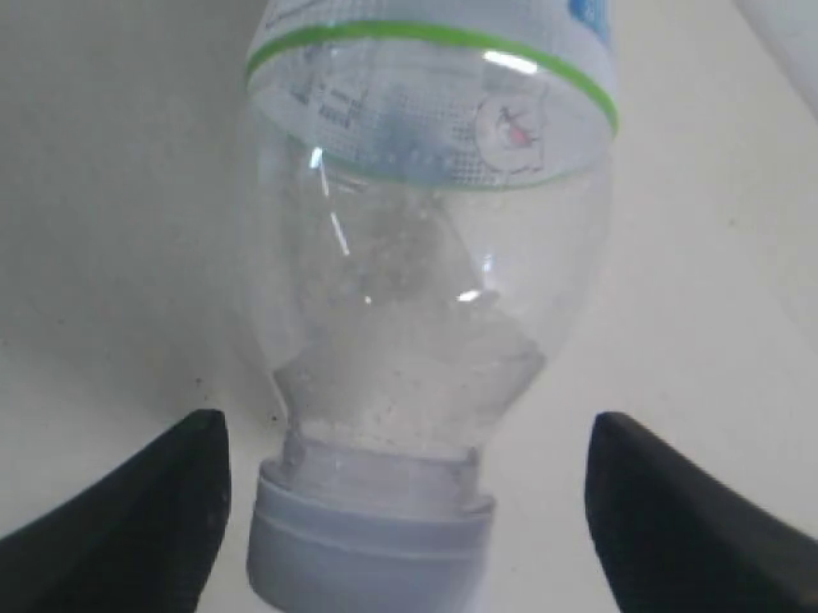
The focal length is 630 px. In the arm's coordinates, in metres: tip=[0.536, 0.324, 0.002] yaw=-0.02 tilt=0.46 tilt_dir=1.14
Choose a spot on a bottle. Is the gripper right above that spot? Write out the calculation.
Bottle: at (499, 207)
Going straight down, the gripper lands at: (403, 448)
Error right in the image ≈ 0.030 m
Error up in the image ≈ 0.054 m
Image right, in the arm's axes = (cos(yaw), sin(yaw)) = (cos(-0.02), sin(-0.02)) = (1.000, -0.020)
Image up, in the arm's axes = (-sin(yaw), cos(yaw)) = (0.020, 1.000)
Move = error right · image right + error up · image up = 0.030 · (1.000, -0.020) + 0.054 · (0.020, 1.000) = (0.031, 0.053) m
Target = tip + move = (0.536, 0.324) + (0.031, 0.053) = (0.567, 0.377) m
Distance to move = √(0.031² + 0.053²) = 0.061 m
Lined up (within 0.02 m)? 0.061 ≥ 0.02, so no
